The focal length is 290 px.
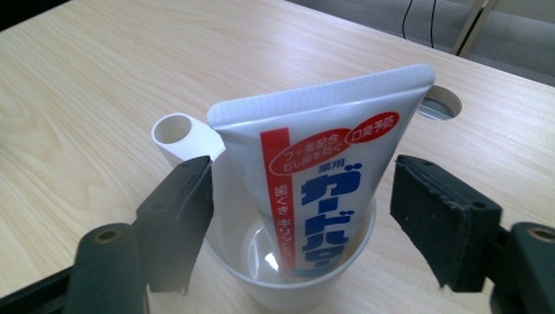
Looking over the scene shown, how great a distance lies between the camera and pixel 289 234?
0.10 metres

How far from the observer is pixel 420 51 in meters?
0.32

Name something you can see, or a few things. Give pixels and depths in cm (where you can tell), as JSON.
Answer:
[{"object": "white cup", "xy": [288, 275]}, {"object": "toothpaste tube", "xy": [327, 170], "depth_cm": 8.6}]

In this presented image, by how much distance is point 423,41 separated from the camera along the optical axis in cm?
129.2

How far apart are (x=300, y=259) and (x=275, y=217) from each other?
0.05 metres

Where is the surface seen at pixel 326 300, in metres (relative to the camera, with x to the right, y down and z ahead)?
(0.032, 0.093, 0.183)

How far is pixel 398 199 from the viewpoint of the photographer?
0.09 metres

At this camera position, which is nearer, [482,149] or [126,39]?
[482,149]

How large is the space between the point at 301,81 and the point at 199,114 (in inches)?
4.46

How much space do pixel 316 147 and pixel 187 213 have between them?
0.04 meters

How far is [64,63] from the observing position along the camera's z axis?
0.36 m

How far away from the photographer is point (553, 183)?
0.721 ft

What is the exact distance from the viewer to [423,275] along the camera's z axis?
0.617 ft

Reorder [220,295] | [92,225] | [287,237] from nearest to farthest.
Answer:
[287,237], [220,295], [92,225]

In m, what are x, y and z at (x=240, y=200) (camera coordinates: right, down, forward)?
(-0.020, 0.024, 0.157)

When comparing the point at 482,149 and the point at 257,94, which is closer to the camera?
the point at 482,149

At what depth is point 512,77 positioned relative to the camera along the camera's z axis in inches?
11.40
